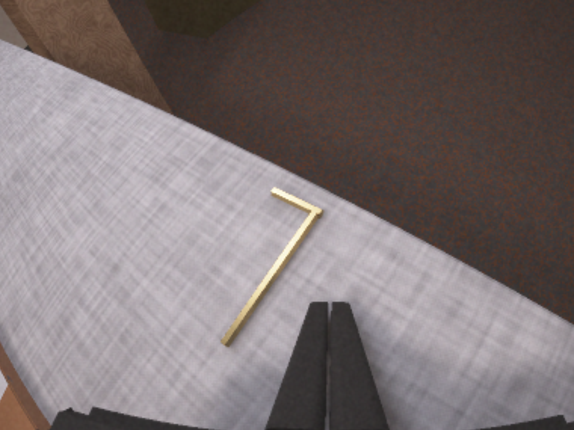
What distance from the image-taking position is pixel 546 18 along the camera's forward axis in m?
1.587

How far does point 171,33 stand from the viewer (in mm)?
2235

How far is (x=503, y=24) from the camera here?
5.251 ft

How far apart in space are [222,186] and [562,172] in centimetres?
140.3

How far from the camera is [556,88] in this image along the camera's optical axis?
4.253 feet

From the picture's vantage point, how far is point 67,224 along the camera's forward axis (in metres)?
0.190

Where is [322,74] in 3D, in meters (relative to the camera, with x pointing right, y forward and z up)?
(0.156, 1.614, 0.656)

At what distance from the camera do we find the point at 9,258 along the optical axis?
19.1 cm

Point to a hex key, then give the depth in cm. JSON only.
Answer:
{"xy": [278, 264], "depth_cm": 14.2}

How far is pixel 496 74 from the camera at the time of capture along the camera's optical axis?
140.4 cm

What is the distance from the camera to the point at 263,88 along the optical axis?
165.1 centimetres

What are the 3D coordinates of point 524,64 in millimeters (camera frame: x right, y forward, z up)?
(1138, 1410, 759)

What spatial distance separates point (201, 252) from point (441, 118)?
1.401m
